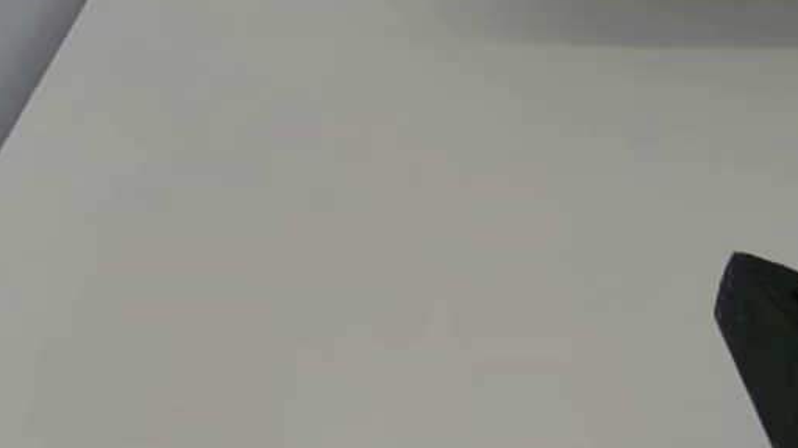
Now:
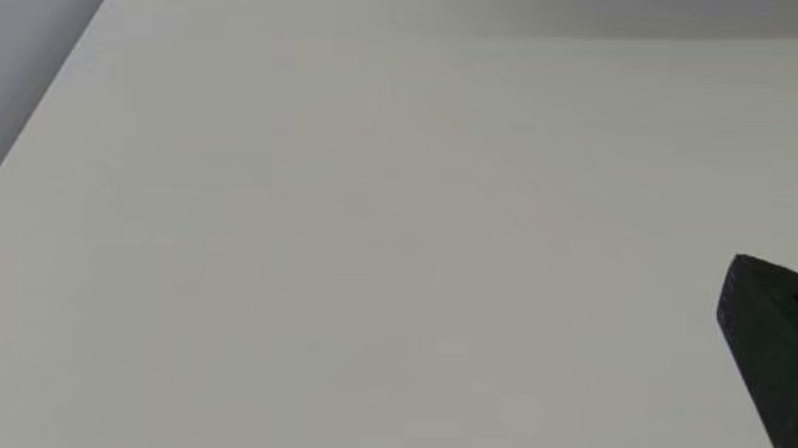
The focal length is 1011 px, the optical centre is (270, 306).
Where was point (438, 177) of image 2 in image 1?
[428, 187]
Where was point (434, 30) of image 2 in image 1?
[427, 29]
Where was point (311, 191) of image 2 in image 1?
[302, 199]
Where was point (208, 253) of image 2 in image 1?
[199, 263]
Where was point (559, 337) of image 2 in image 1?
[545, 359]
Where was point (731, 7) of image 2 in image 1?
[724, 11]
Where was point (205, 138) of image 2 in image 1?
[196, 140]
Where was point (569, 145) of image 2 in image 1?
[559, 157]
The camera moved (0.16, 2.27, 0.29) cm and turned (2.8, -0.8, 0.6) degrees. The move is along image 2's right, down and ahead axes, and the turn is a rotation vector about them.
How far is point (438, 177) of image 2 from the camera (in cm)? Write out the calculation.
Match in image 1: (428, 187)
Lens distortion: small
Without the rotation = (428, 187) rotated by (-2.8, 0.8, -0.6) degrees = (441, 235)
Shift in y = 235 - 177 = 58 px
Pixels from centre = 235 - 306 = -71 px
Depth = (focal length × move down - pixels from centre × move ahead) / shift = (1011 × 2.27 - (-71) × 0.29) / 58 = (2294.97 - (-20.59)) / 58 = 2315.56 / 58 = 39.9 cm
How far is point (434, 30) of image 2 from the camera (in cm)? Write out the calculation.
Match in image 1: (427, 29)
Lens distortion: small
Without the rotation = (427, 29) rotated by (-2.8, 0.8, -0.6) degrees = (437, 79)
Shift in y = 79 - 30 = 49 px
Pixels from centre = 79 - 306 = -227 px
Depth = (focal length × move down - pixels from centre × move ahead) / shift = (1011 × 2.27 - (-227) × 0.29) / 49 = (2294.97 - (-65.83)) / 49 = 2360.8 / 49 = 48.2 cm
